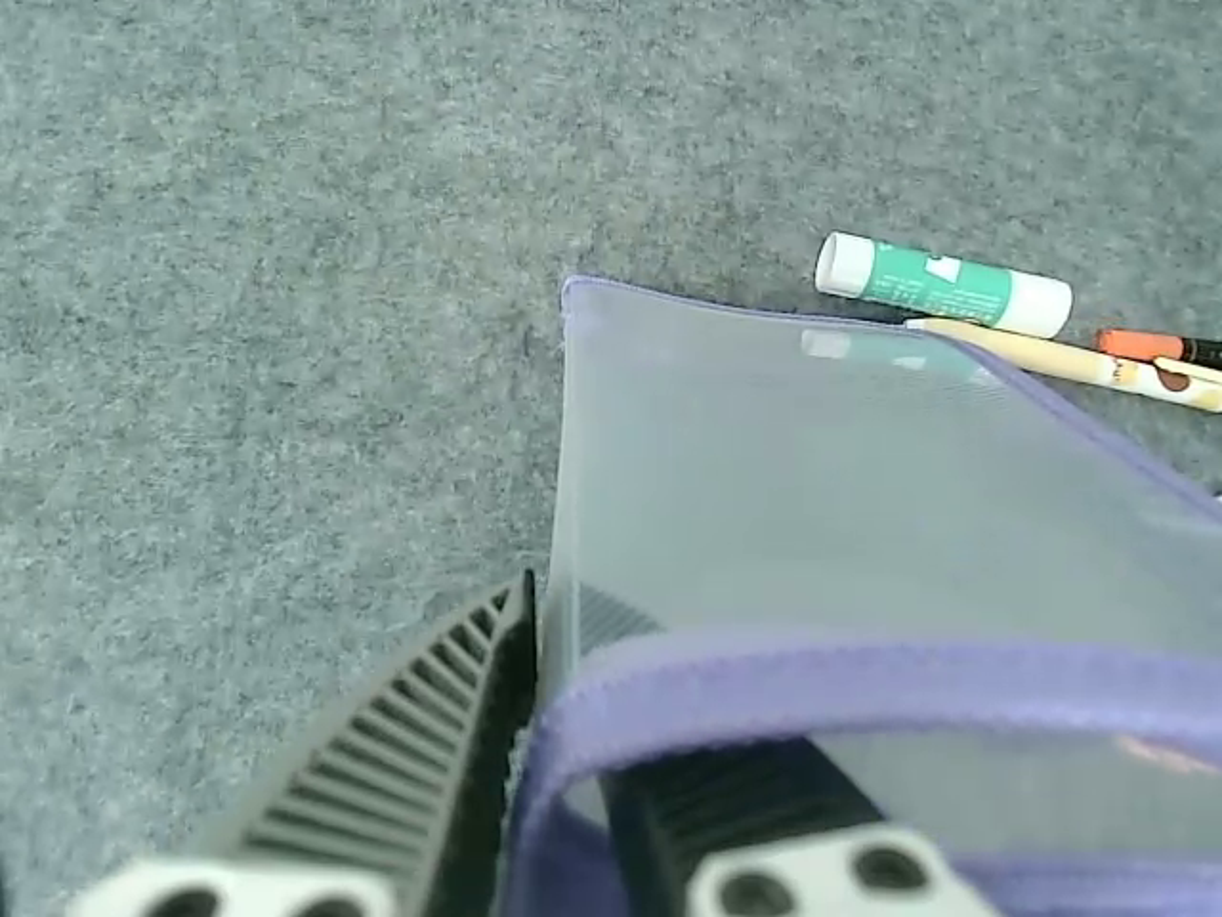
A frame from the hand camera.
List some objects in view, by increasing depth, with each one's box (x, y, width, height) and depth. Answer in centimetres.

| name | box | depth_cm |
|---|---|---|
| green white glue stick | [815, 233, 258, 105] | 28.0 |
| beige pen | [905, 319, 317, 94] | 29.2 |
| orange black marker | [1096, 329, 126, 42] | 29.7 |

